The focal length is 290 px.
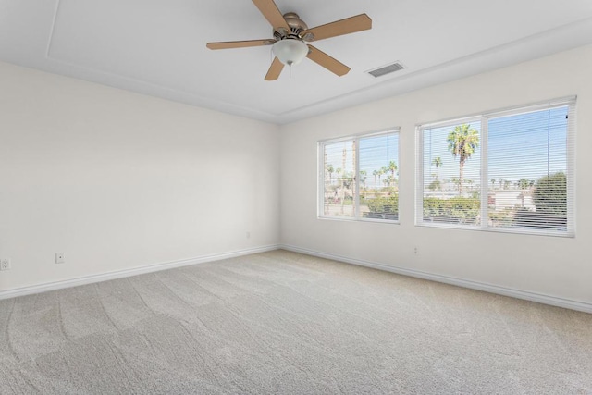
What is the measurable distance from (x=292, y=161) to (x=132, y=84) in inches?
118

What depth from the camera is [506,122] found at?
3.44 meters

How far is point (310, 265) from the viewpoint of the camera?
4.73 m

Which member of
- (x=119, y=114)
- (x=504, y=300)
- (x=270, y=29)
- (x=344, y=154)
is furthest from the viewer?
(x=344, y=154)

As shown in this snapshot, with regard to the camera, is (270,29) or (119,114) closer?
(270,29)

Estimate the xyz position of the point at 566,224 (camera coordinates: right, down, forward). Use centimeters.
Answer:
(285, 28, 304)

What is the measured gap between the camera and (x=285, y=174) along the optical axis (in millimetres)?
6008

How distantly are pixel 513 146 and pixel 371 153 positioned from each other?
189cm

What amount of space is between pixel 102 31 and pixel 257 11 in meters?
1.50

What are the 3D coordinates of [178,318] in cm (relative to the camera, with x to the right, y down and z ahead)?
(-111, 114, 273)

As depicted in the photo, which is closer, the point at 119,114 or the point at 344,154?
the point at 119,114

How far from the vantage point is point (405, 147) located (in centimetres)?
421

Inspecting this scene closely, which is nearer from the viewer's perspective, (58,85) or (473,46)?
(473,46)

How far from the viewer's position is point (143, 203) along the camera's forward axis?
168 inches

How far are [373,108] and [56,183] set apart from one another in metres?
4.45

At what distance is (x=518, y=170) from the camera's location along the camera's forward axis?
3348 mm

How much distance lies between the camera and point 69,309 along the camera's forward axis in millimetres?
2930

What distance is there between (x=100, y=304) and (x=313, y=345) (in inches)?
92.2

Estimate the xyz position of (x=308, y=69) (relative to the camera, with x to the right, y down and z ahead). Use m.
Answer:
(0.15, -1.53, 3.47)

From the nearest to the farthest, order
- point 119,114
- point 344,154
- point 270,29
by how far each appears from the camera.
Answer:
point 270,29
point 119,114
point 344,154

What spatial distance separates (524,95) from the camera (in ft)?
10.6

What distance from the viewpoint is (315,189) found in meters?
5.46

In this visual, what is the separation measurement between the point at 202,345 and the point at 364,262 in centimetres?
301
